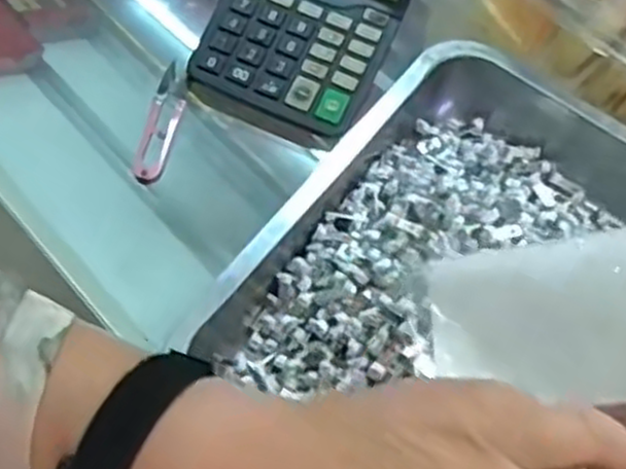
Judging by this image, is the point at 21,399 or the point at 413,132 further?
the point at 413,132

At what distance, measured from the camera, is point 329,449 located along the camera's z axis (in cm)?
25.6

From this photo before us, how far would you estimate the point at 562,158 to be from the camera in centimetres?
54.9

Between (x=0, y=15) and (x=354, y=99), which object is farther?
(x=0, y=15)

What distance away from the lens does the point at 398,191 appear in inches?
18.81

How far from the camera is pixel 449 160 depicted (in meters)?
0.508

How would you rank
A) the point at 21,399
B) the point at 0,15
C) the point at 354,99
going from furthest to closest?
the point at 0,15
the point at 354,99
the point at 21,399

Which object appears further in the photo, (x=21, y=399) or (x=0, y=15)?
(x=0, y=15)

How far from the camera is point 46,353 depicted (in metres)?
0.272

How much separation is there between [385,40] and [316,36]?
46 mm

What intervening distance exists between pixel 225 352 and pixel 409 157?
0.167 m

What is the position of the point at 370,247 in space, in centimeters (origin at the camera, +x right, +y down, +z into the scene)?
(3.1, 0.7, 46.1)

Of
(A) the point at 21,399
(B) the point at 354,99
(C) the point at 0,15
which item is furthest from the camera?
(C) the point at 0,15

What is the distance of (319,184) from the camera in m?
0.455

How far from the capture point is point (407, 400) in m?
0.269

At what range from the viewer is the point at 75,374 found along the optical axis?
0.276 meters

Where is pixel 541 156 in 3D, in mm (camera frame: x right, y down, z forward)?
(143, -52, 532)

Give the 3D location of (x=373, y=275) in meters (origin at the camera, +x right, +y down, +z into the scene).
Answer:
(0.032, 0.022, 0.450)

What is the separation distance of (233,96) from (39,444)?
0.301 metres

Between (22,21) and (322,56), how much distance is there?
26.8 centimetres

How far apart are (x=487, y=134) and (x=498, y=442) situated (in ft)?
1.030

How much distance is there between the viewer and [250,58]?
519 mm

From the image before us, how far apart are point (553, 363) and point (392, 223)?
0.161 m
